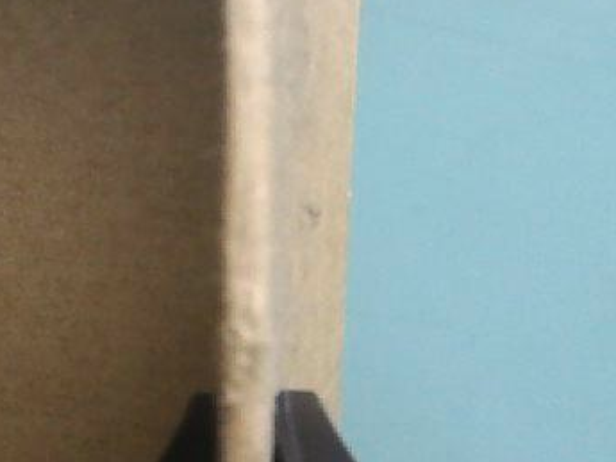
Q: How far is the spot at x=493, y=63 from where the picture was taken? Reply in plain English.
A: The camera sees the spot at x=493, y=63 at a depth of 396 millimeters.
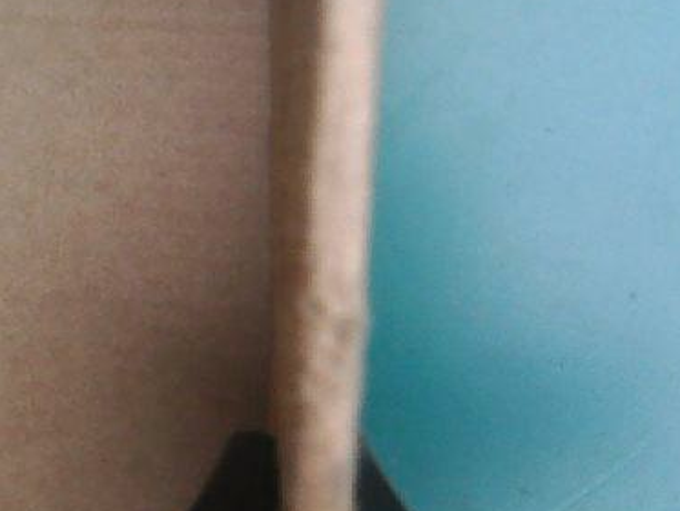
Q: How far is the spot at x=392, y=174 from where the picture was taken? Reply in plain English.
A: The camera sees the spot at x=392, y=174 at a depth of 161 millimeters.
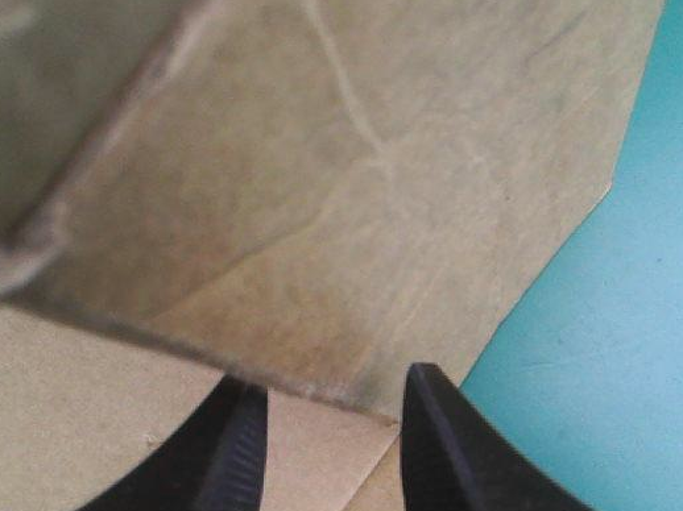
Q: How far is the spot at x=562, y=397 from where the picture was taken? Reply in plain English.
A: The camera sees the spot at x=562, y=397 at a depth of 205 millimeters.
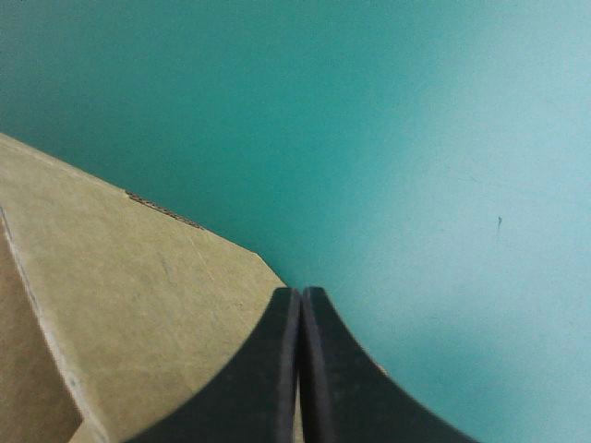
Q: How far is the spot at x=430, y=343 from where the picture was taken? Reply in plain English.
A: The camera sees the spot at x=430, y=343 at a depth of 250 millimeters.
